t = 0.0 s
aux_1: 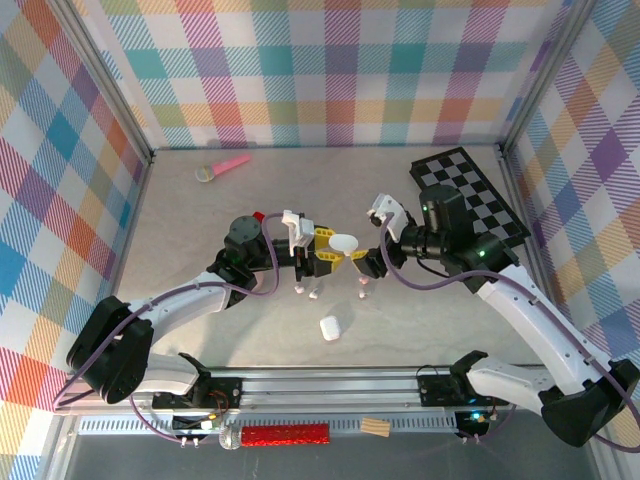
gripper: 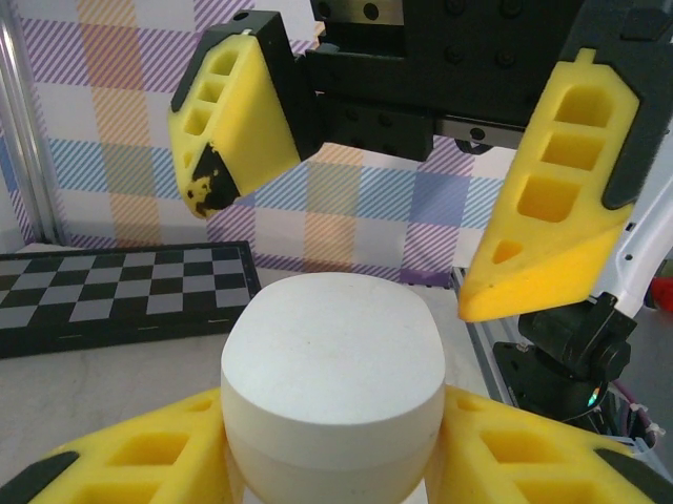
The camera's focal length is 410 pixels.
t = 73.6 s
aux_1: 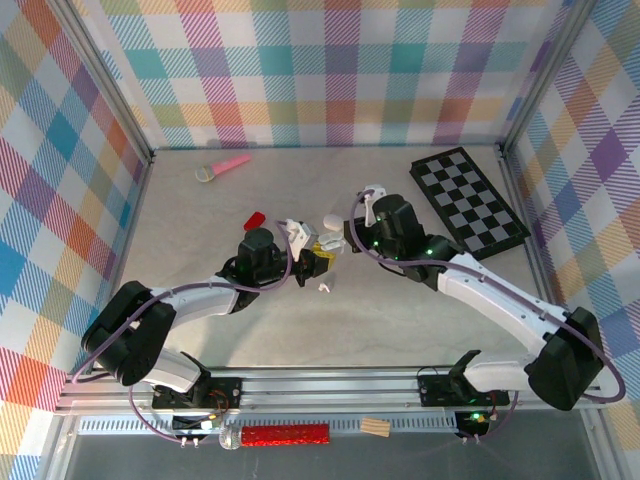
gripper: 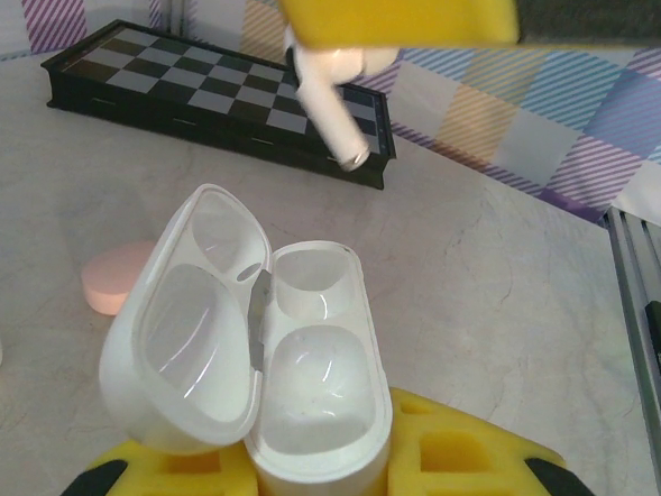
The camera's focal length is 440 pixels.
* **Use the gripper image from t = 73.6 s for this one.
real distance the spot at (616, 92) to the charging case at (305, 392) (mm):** 647
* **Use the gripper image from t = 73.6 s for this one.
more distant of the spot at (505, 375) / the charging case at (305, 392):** spot at (505, 375)
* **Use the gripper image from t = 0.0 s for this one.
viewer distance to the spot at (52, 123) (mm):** 677
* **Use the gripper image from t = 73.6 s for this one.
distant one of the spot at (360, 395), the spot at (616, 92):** spot at (616, 92)
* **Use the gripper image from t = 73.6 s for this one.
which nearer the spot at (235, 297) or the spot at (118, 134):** spot at (235, 297)
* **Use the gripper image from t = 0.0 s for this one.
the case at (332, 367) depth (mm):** 62
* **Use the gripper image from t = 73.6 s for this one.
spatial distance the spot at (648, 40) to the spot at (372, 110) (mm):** 499
